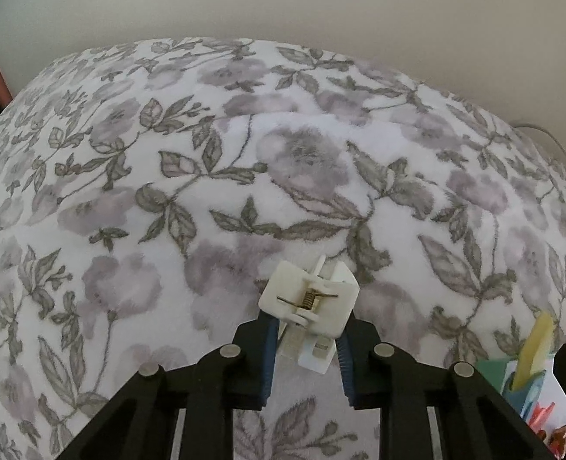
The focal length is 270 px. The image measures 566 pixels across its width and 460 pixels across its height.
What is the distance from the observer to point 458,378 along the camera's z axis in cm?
5.8

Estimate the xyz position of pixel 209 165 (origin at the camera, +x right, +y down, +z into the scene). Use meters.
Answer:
(-0.056, -0.049, 0.193)

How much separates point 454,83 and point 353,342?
0.357m

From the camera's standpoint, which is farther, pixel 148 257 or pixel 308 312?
pixel 148 257

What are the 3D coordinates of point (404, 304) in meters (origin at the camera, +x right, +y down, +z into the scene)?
(0.073, 0.046, 0.147)

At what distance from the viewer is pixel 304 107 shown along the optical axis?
8.76 inches

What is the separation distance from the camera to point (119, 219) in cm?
16.7

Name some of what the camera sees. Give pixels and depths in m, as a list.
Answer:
- white plastic spring clip [308,299]: 0.102 m
- floral blanket [261,151]: 0.197 m

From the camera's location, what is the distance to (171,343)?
5.38 inches

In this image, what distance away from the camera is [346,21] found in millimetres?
255

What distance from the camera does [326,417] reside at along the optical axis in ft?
0.391

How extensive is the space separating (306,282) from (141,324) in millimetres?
109

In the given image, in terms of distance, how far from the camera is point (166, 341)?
137mm

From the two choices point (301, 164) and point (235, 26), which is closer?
point (301, 164)

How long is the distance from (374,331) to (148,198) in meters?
0.162

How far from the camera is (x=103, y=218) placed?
6.46 inches

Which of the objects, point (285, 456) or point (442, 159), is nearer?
point (285, 456)

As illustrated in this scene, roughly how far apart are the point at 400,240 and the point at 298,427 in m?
0.133
